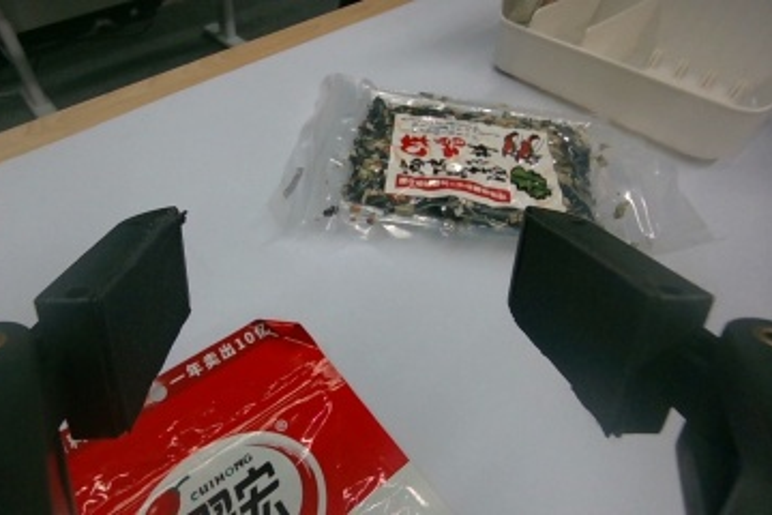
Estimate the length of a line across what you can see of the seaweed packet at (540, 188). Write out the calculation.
Actual span ~ 27.8 cm
Opposite edges: (297, 147), (694, 214)
Apparent span = sqrt((694 - 297)**2 + (214 - 147)**2) = 403 px
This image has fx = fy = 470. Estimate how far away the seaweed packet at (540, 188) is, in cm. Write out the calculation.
Distance = focal length * actual span / apparent span = 470 * 27.8 / 403 = 32.4 cm
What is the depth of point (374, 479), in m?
0.208
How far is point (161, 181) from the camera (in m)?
0.342
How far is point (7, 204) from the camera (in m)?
0.324
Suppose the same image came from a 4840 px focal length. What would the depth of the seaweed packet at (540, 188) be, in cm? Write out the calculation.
Distance = focal length * actual span / apparent span = 4840 * 27.8 / 403 = 333.9 cm
